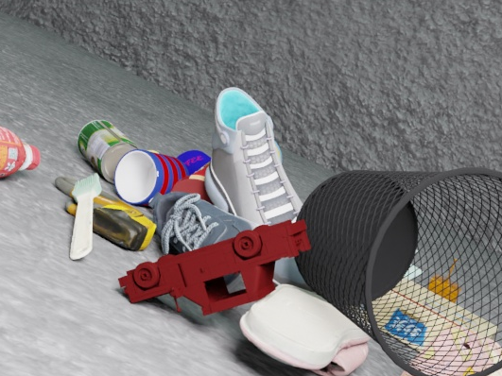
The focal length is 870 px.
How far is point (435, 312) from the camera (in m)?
1.137
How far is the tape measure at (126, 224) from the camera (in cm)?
97.3
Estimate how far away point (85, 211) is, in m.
0.921
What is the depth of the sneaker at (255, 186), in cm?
100.0
